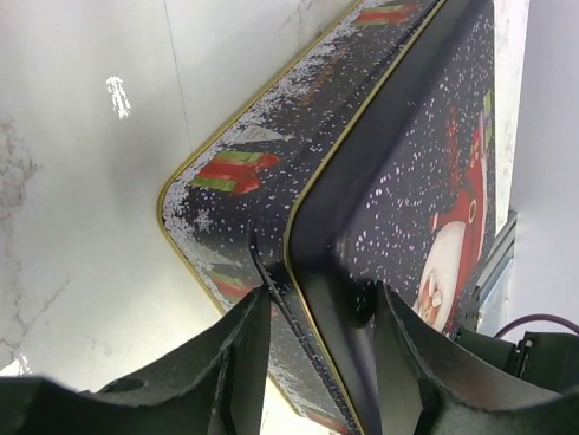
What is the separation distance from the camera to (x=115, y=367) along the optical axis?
155mm

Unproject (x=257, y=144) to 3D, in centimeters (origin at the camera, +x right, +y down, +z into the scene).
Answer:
(-1.0, -2.3, 15.2)

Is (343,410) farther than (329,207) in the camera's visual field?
Yes

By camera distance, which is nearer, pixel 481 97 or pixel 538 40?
pixel 481 97

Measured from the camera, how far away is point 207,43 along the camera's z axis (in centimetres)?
16.6

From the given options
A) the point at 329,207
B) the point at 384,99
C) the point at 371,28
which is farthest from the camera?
the point at 371,28

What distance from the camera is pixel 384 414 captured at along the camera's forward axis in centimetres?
11.4

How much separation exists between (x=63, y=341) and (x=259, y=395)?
0.063 meters

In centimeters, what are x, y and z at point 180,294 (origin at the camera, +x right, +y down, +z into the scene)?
(-4.0, 2.9, 17.3)

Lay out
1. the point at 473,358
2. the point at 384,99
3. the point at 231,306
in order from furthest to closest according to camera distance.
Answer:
the point at 231,306 > the point at 384,99 > the point at 473,358

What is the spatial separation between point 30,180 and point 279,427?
17.6cm

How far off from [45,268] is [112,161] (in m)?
0.036

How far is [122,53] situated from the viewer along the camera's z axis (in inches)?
5.58

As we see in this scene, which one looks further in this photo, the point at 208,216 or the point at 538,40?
the point at 538,40

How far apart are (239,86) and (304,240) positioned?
0.290 ft

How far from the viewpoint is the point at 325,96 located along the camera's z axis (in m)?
0.162

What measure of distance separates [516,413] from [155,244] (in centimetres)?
13.8

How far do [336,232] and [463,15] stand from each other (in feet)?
0.393

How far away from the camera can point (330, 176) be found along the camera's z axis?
0.417ft

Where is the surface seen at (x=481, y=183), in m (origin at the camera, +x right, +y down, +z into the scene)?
(0.097, -0.017, 0.228)

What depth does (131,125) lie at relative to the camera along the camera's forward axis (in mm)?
147

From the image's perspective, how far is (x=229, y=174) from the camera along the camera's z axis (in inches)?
5.68

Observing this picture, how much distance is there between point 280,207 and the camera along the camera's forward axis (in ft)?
0.401
